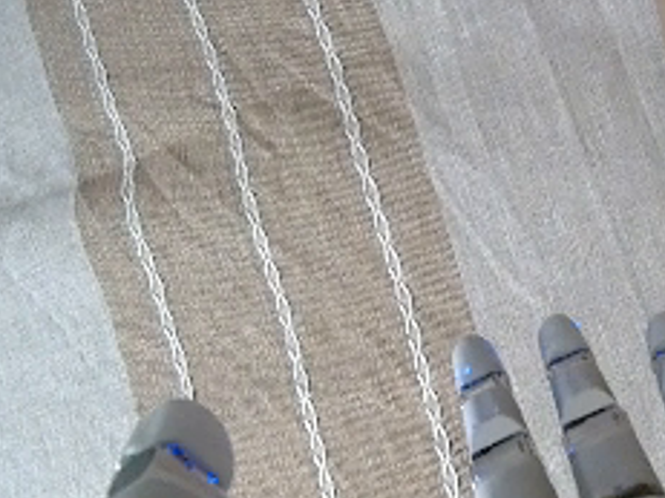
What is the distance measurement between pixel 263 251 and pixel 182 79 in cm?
17.8

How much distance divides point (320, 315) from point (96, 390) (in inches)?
8.82

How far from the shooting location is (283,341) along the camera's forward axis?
60.7 cm

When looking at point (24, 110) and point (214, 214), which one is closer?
point (214, 214)

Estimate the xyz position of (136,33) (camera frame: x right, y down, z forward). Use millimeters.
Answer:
(-167, -182, 729)

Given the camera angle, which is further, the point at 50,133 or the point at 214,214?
the point at 50,133

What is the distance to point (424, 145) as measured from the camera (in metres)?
0.582

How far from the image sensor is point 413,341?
556mm

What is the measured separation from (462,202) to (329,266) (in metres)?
0.128

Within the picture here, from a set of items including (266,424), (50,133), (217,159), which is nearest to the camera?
(266,424)

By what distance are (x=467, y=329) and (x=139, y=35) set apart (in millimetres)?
414

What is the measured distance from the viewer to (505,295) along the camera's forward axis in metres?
0.529

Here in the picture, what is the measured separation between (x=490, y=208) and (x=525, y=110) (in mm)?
84

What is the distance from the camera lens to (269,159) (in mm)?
641

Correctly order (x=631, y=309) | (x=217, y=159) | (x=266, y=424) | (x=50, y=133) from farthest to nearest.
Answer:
1. (x=50, y=133)
2. (x=217, y=159)
3. (x=266, y=424)
4. (x=631, y=309)

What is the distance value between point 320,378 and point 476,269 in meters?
0.163

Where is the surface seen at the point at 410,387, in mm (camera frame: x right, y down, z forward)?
(66, 108, 550)

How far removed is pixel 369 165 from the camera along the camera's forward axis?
60.0 cm

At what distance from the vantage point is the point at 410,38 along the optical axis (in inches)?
23.96

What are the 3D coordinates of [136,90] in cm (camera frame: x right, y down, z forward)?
(-16.7, -13.1, 71.9)

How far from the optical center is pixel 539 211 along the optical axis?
529mm

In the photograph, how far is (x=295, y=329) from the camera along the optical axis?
60.4 centimetres
